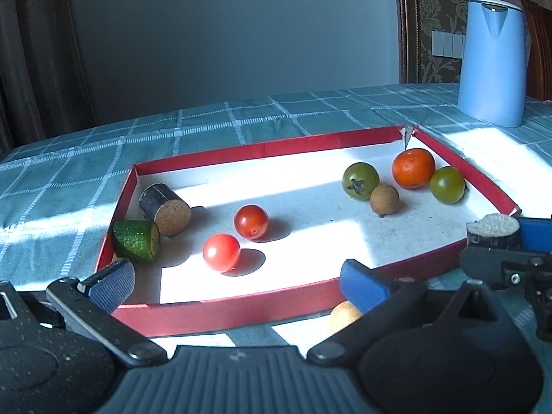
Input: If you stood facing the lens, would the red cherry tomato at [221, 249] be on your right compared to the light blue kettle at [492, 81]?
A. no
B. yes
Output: B.
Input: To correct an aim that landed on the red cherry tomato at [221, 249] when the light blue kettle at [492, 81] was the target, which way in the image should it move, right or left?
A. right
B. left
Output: A.
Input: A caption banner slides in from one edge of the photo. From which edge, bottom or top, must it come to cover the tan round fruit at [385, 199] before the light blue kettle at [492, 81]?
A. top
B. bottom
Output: B.
